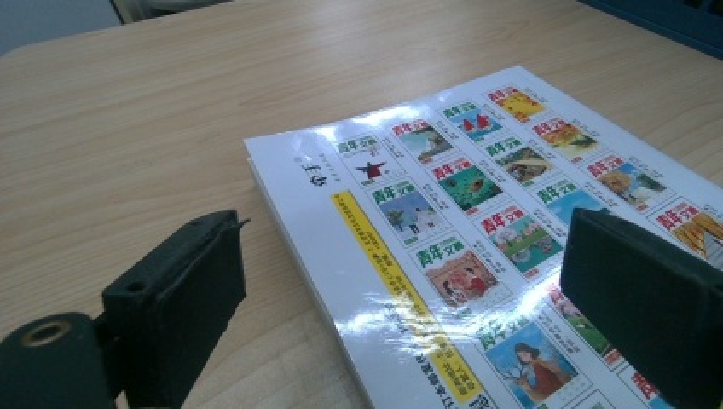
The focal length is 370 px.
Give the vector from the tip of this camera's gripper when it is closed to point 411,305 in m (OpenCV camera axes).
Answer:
(0.009, 0.030, 0.022)

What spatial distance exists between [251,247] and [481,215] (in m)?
0.107

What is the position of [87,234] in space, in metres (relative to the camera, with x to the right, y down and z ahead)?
(-0.138, 0.015, 0.184)

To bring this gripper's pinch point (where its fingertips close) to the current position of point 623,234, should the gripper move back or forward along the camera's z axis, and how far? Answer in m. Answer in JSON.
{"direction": "back", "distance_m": 0.037}

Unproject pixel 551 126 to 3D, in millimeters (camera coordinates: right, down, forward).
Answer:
(104, -43, 201)

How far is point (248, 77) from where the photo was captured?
27.4 centimetres

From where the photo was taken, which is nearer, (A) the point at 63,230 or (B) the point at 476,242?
(B) the point at 476,242

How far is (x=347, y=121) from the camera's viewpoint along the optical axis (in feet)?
0.663

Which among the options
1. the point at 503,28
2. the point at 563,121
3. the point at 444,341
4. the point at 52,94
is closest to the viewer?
the point at 444,341

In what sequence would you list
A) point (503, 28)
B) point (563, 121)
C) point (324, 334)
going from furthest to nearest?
point (503, 28)
point (563, 121)
point (324, 334)

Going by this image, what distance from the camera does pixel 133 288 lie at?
6.1 cm

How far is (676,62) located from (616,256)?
28.9cm

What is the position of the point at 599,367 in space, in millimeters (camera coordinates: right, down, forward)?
(79, 54, 122)

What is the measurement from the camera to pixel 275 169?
17.3 centimetres

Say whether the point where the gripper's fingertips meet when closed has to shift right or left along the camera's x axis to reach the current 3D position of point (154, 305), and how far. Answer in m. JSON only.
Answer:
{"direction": "left", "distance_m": 0.043}

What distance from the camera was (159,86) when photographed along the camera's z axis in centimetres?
27.1

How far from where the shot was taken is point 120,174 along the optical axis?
8.32 inches

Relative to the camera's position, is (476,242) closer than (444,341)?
No

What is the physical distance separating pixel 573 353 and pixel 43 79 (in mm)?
382

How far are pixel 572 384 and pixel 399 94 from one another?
195mm

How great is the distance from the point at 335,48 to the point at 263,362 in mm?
244

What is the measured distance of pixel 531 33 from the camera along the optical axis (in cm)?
30.7

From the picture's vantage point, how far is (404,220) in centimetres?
16.1

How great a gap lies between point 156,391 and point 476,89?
0.720 feet

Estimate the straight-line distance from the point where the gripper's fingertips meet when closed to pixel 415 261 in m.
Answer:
0.039

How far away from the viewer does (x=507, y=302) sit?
0.449ft

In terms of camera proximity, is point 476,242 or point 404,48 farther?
point 404,48
